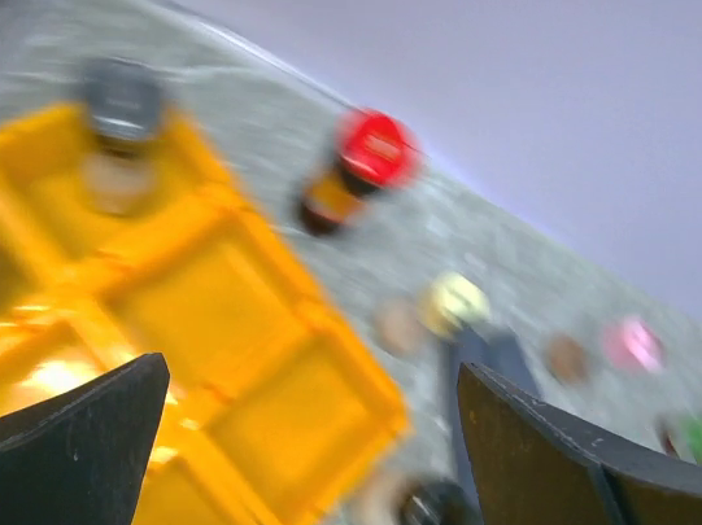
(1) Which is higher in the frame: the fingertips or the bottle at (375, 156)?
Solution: In the frame, the bottle at (375, 156) appears higher than the fingertips.
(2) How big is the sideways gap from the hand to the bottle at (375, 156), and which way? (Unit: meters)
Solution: That's 0.037 m right.
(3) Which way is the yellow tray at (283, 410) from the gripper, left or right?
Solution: For the yellow tray at (283, 410), it's left.
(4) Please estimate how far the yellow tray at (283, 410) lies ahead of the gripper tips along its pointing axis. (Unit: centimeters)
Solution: 14.1 cm more.
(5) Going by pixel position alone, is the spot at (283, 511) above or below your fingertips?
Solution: The spot at (283, 511) appears below the fingertips in the photo.
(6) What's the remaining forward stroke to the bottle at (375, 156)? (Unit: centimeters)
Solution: 27.2 cm ahead.
